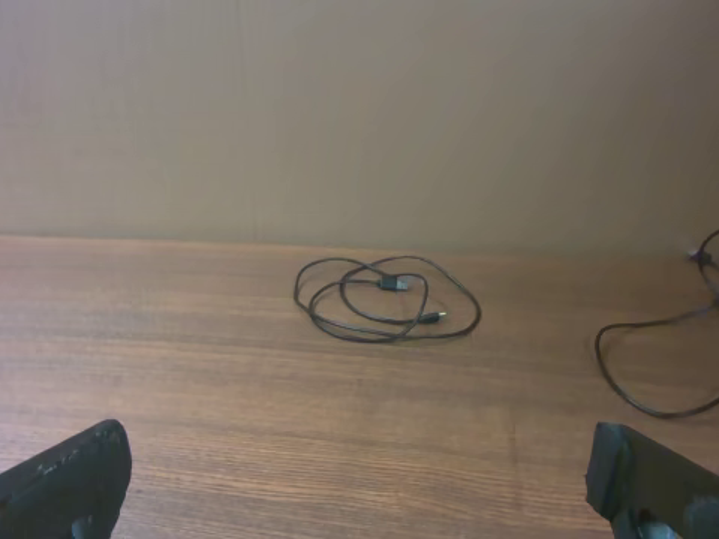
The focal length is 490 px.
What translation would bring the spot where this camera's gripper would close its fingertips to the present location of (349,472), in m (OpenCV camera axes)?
(-0.008, 0.097, 0.220)

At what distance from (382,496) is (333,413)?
80 mm

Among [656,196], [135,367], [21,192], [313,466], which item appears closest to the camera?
[313,466]

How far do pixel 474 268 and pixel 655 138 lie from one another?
25.2 cm

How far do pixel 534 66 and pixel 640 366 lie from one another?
33.2 cm

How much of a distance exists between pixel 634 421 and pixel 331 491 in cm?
22.6

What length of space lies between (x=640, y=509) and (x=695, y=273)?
0.596 metres

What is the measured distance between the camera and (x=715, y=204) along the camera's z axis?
0.566 metres

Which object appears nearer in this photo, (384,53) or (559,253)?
(384,53)

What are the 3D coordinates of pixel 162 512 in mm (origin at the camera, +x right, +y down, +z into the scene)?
(-118, 146, 290)

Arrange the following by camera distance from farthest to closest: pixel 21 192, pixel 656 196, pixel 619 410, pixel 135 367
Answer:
1. pixel 21 192
2. pixel 656 196
3. pixel 135 367
4. pixel 619 410

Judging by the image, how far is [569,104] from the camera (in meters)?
0.540

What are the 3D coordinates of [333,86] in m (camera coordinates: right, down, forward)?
(-0.030, -0.213, 0.563)

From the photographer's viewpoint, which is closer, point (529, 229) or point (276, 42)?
point (276, 42)

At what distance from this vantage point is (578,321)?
0.473 meters

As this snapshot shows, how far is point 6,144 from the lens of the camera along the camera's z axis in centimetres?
64.5

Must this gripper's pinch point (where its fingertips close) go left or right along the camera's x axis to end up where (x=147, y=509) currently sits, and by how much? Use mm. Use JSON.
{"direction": "left", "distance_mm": 128}

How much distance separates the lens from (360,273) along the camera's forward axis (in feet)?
1.878

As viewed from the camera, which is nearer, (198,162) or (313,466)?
(313,466)

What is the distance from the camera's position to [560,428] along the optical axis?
346 millimetres

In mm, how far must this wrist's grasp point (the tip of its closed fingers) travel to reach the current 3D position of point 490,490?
244

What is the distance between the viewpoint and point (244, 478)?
0.312 meters

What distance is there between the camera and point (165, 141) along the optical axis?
61.7 cm

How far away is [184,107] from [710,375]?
614 millimetres

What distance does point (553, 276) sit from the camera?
1.833 ft

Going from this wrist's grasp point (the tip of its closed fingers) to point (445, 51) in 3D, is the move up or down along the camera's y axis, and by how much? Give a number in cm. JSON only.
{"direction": "up", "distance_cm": 27.5}

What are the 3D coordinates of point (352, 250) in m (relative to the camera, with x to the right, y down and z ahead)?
(-0.009, -0.024, 0.630)
